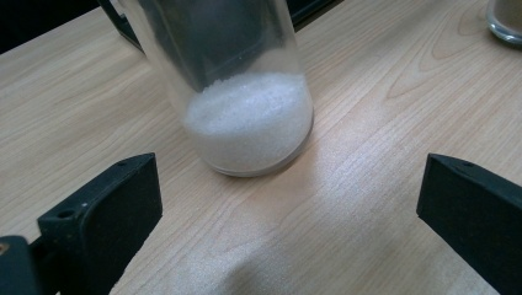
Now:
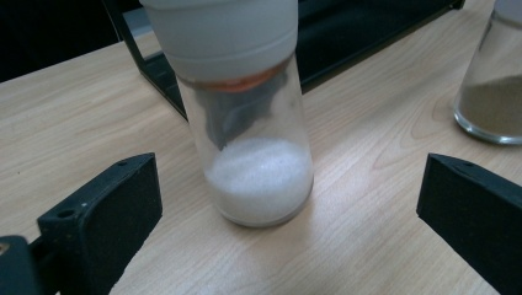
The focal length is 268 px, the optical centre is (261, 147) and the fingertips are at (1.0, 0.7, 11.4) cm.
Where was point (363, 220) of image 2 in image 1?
[378, 157]
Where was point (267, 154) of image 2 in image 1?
[253, 87]
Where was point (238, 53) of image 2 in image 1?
out of view
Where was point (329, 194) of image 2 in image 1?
[335, 133]
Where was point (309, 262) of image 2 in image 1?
[315, 211]
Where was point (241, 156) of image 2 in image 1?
[223, 93]
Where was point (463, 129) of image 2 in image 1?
[501, 39]
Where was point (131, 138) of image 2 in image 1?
[111, 101]
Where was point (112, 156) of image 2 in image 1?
[92, 122]
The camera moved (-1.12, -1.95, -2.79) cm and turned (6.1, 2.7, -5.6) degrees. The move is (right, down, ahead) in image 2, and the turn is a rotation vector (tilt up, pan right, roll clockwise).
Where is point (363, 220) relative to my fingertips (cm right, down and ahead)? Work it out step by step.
In image 1: (378, 157)
Lens distortion: small
With the camera's turn undone = (378, 157) rotated by (-6.1, -2.7, 5.6) degrees = (362, 196)
Shift in y = 196 - 220 = -24 px
Pixels from centre = 196 - 147 = 49 px
Depth = (focal length * move down - pixels from centre * move ahead) / shift = (268 * (-1.95) - 49 * (-2.79)) / (-24) = (-522.6 - (-136.71)) / (-24) = -385.89 / (-24) = 16.1 cm
Right of the camera = (x - centre x) * depth / focal length = (363 - 261) * 16.1 / 268 = 6.1 cm
Down from the camera = (y - centre y) * depth / focal length = (220 - 147) * 16.1 / 268 = 4.4 cm
From the fingertips = (right, down, depth) - fingertips = (6.1, 4.4, 16.1) - (1.0, 0.7, 11.4) = (5.1, 3.7, 4.7) cm
Between the fingers? no
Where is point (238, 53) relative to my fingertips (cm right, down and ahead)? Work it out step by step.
In image 1: out of view, so can't triangulate
Depth by eye ~ 9.0 cm
Right of the camera = (x - centre x) * depth / focal length = (238 - 261) * 9.0 / 268 = -0.8 cm
Down from the camera = (y - centre y) * depth / focal length = (53 - 147) * 9.0 / 268 = -3.2 cm
From the fingertips = (right, down, depth) - fingertips = (-0.8, -3.2, 9.0) - (1.0, 0.7, 11.4) = (-1.8, -3.9, -2.4) cm
Between the fingers? no
